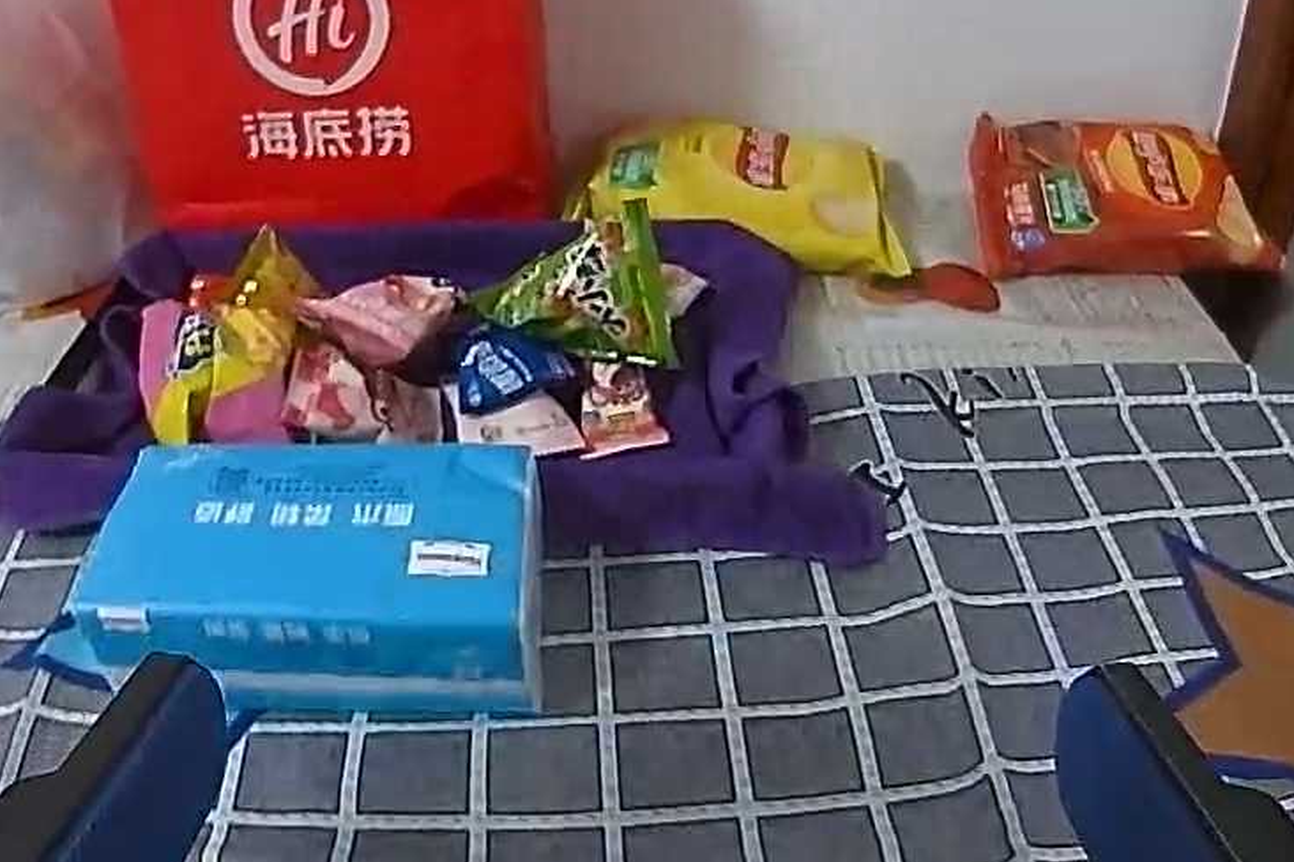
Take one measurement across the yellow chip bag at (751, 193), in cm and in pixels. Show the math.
True size ≈ 16.7 cm
Edge pixels: (594, 171), (888, 213)
Size in the image = √((888 − 594)² + (213 − 171)²) = 297 px
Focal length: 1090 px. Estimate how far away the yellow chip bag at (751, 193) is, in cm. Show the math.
Distance = focal length × true size ÷ size in the image = 1090 × 16.7 ÷ 297 = 61.3 cm
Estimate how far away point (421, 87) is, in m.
0.537
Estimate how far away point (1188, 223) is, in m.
0.596
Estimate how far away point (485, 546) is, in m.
0.348
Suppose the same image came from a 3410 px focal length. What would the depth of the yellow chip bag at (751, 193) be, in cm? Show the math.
Distance = focal length × true size ÷ size in the image = 3410 × 16.7 ÷ 297 = 191.7 cm
